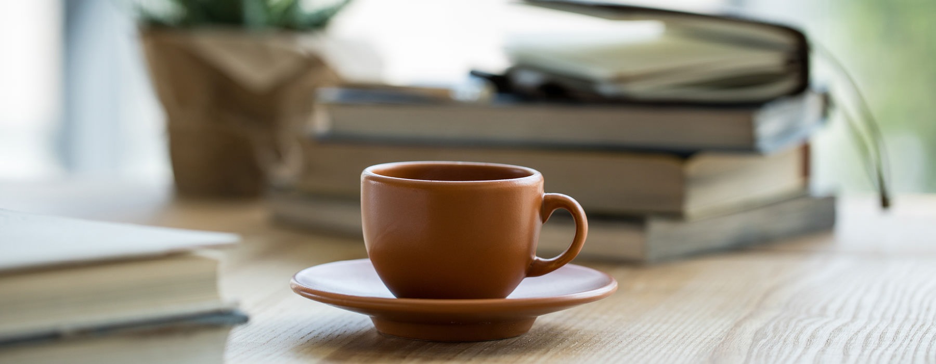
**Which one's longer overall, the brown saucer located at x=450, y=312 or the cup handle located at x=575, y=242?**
the brown saucer

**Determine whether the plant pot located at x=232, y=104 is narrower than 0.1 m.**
no

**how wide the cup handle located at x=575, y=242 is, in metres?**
0.020 m

